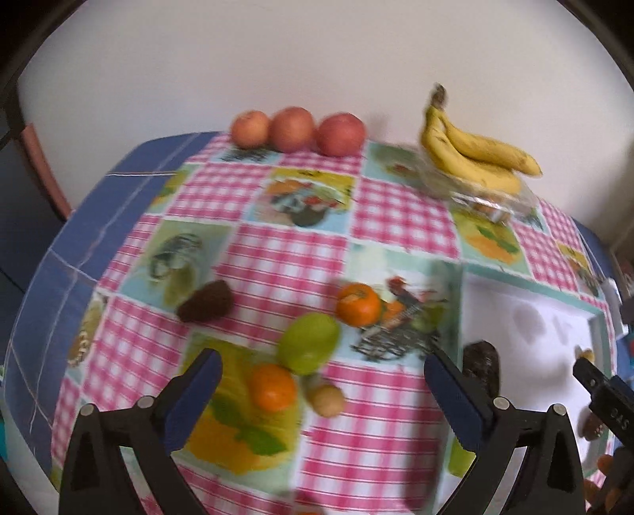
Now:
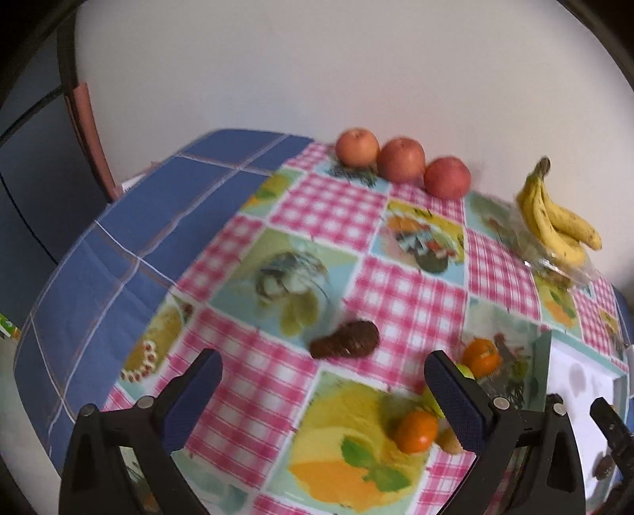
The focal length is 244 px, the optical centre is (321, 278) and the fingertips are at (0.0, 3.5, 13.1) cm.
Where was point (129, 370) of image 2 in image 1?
[72, 359]
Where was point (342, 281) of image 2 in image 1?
[214, 251]
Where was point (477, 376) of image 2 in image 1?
[360, 327]
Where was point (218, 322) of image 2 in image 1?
[124, 305]
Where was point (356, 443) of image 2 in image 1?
[225, 401]
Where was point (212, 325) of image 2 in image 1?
[120, 309]
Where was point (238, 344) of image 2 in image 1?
[136, 320]
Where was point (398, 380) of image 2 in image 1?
[260, 335]
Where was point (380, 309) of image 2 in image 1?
[248, 270]
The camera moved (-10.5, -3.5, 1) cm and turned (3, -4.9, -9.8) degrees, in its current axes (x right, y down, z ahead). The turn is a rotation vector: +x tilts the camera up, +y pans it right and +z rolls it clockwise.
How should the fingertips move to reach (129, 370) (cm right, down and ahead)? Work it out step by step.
In image 1: (72, 359)
Lens distortion: too large to triangulate
Depth ≈ 16.8 cm
Right of the camera ≈ -18.4 cm
Down from the camera ≈ 8.8 cm
Offset = (right, down, depth) − fingertips = (-18.4, 8.8, 16.8) − (0.0, 3.5, 13.1) = (-18.4, 5.3, 3.7) cm
Between the fingers? no
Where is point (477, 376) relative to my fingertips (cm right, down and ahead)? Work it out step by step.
In image 1: (360, 327)
Lens distortion: too large to triangulate
Depth ≈ 17.3 cm
Right of the camera ≈ 14.0 cm
Down from the camera ≈ 8.8 cm
Offset = (right, down, depth) − fingertips = (14.0, 8.8, 17.3) − (0.0, 3.5, 13.1) = (14.0, 5.3, 4.2) cm
Between the fingers? no
